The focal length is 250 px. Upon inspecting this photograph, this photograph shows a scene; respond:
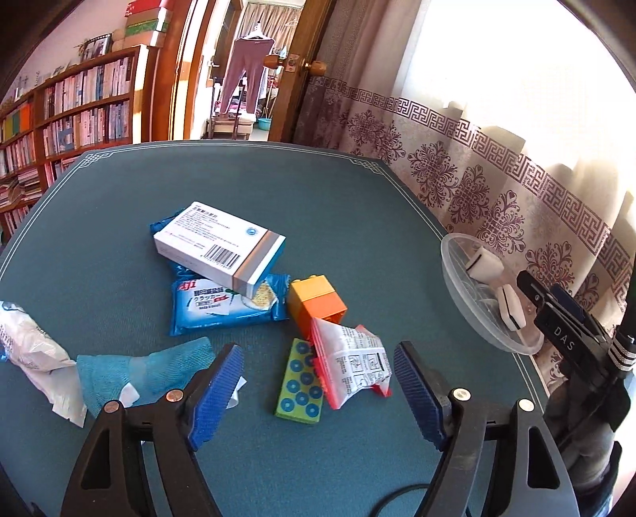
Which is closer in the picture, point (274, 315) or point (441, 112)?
point (274, 315)

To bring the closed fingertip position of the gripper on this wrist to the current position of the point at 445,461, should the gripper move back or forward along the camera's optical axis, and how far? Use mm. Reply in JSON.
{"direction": "back", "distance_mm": 87}

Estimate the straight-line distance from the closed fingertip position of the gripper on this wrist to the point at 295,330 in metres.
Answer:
0.072

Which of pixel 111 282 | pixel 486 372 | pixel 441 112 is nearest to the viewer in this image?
pixel 111 282

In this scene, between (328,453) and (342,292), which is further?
(342,292)

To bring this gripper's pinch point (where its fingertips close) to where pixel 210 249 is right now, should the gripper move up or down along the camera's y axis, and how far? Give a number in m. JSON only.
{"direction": "up", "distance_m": 0.058}

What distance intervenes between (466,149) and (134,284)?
52.6 cm

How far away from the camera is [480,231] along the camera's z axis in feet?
1.201

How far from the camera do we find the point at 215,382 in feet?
0.262

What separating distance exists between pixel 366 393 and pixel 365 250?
0.177 metres

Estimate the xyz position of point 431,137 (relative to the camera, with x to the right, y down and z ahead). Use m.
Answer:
(0.274, -0.352, 0.485)

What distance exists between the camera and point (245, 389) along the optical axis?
0.507 feet

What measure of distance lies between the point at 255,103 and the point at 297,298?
8.675ft

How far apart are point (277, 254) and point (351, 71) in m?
0.900

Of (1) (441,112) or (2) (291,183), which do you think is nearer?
(2) (291,183)

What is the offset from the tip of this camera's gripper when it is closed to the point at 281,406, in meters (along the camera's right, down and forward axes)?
(-0.025, 0.047, 0.011)

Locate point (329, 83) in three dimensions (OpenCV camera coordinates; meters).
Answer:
(0.034, -0.737, 0.702)

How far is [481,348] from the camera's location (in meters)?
0.239

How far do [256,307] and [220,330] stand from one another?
0.119 feet

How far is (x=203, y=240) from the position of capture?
0.180 m

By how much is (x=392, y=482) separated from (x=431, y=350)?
0.442ft

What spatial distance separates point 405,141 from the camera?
50.6cm

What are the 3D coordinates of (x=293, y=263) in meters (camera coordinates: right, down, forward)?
(-0.027, -0.016, 0.251)

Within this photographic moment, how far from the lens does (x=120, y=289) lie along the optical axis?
16.9 cm

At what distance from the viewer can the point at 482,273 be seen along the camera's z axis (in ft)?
1.045

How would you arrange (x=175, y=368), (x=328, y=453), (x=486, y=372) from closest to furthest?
(x=175, y=368), (x=328, y=453), (x=486, y=372)

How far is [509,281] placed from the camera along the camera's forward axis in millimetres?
342
